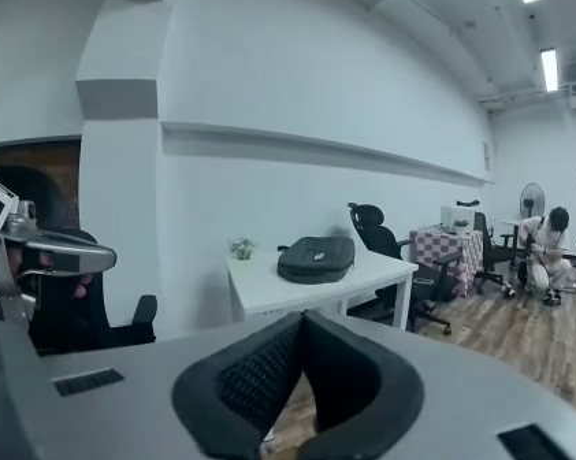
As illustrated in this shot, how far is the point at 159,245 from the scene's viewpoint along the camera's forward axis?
98.8 centimetres

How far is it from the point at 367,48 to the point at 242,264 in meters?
2.075

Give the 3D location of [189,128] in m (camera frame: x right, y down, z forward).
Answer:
(-0.572, -0.566, 1.043)

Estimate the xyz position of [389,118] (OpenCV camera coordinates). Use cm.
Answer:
(90.0, -99.3, 155.3)

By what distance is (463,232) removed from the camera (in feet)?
5.259

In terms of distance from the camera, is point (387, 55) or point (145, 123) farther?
point (387, 55)

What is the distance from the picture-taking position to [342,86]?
4.350ft

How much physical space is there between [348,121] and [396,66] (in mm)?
1071

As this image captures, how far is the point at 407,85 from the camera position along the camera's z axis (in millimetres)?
1636

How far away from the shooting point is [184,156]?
111.1 cm

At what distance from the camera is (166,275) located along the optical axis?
113.5cm

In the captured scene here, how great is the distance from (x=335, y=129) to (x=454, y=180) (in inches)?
96.30

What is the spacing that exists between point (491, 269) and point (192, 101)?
131.21 inches

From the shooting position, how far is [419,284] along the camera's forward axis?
1.366 m

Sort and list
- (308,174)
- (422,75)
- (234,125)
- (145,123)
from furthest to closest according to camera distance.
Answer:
(422,75), (308,174), (234,125), (145,123)

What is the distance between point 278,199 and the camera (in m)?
1.385

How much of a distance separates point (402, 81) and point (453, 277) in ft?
6.363

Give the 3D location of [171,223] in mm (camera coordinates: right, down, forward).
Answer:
(-678, -26, 1136)

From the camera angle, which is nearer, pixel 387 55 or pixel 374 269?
pixel 374 269

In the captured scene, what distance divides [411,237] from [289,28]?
2.273 metres

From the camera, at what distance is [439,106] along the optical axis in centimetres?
193.0

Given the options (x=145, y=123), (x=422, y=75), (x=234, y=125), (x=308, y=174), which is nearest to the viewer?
(x=145, y=123)
